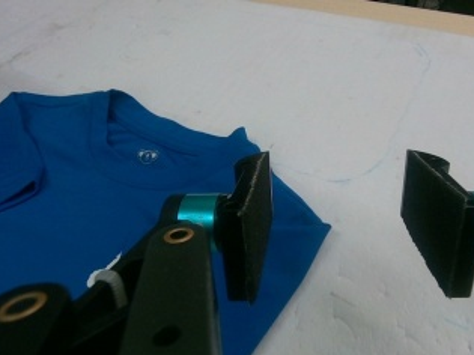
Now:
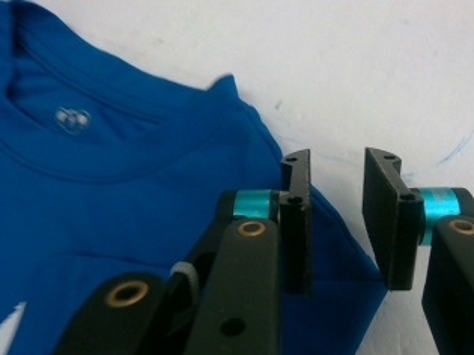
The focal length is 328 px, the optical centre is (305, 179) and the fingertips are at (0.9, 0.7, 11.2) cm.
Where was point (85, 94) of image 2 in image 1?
[152, 141]
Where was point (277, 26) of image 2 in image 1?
[272, 101]
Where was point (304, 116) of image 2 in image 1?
[287, 151]
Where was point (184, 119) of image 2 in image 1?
[215, 152]
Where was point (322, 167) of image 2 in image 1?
[297, 179]
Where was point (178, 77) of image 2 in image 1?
[210, 131]
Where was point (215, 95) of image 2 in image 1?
[233, 139]
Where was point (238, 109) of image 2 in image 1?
[247, 145]
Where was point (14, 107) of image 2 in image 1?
[112, 149]
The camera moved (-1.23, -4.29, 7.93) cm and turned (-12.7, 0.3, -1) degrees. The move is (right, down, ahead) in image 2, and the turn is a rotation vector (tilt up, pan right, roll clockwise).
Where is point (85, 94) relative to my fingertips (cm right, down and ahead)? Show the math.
Same point in image 1: (152, 141)
Lens distortion: small
Without the rotation = (152, 141) rotated by (12.7, -0.3, 1) degrees = (143, 61)
Shift in x = 143 - 85 = 58 px
Pixels from centre = 143 - 305 = -162 px
Depth = (focal length * move right - pixels from centre * move ahead) / shift = (328 * (-1.23) - (-162) * 7.93) / 58 = (-403.44 - (-1284.66)) / 58 = 881.22 / 58 = 15.2 cm
Right of the camera = (x - centre x) * depth / focal length = (85 - 305) * 15.2 / 328 = -10.2 cm
Down from the camera = (y - centre y) * depth / focal length = (94 - 179) * 15.2 / 328 = -3.9 cm
From the fingertips = (right, down, depth) - fingertips = (-10.2, -3.9, 15.2) - (0.9, 0.7, 11.2) = (-11.1, -4.6, 4.0) cm
Between the fingers? no
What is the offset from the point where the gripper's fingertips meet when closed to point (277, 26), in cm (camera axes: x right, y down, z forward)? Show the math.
Same point in image 1: (272, 101)
Lens distortion: small
Without the rotation = (272, 101) rotated by (12.7, -0.3, 1) degrees = (270, 18)
Shift in y = 18 - 26 = -8 px, too small to triangulate
Estimated depth: about 16.1 cm
Right of the camera = (x - centre x) * depth / focal length = (277 - 305) * 16.1 / 328 = -1.4 cm
Down from the camera = (y - centre y) * depth / focal length = (26 - 179) * 16.1 / 328 = -7.5 cm
From the fingertips = (right, down, depth) - fingertips = (-1.4, -7.5, 16.1) - (0.9, 0.7, 11.2) = (-2.3, -8.2, 4.9) cm
Between the fingers? no
